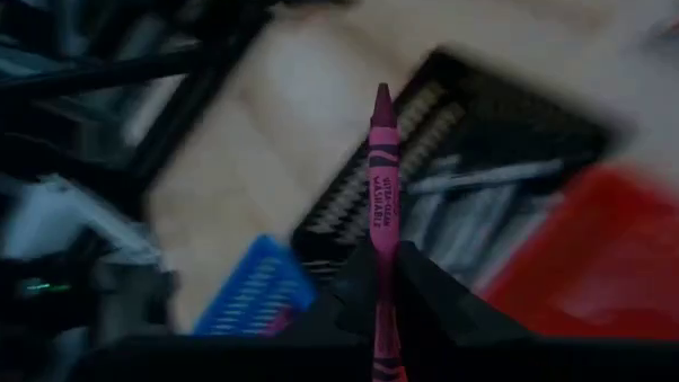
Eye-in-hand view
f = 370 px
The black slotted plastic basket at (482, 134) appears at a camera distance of 0.227 metres.
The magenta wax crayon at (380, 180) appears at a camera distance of 0.099 metres.
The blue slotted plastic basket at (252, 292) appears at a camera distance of 0.264 metres.
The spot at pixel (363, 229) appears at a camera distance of 0.251 metres.
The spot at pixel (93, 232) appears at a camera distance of 0.533 metres.
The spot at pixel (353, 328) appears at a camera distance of 0.058 metres.
